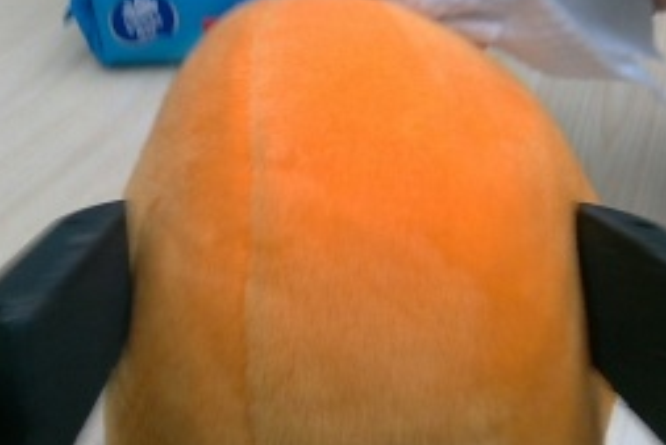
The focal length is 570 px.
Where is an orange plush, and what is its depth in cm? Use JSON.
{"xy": [354, 372], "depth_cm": 7.3}
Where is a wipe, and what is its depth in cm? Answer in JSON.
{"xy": [559, 11], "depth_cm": 12.4}
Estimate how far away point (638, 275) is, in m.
0.080
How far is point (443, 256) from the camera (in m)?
0.079
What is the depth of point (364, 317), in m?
0.084
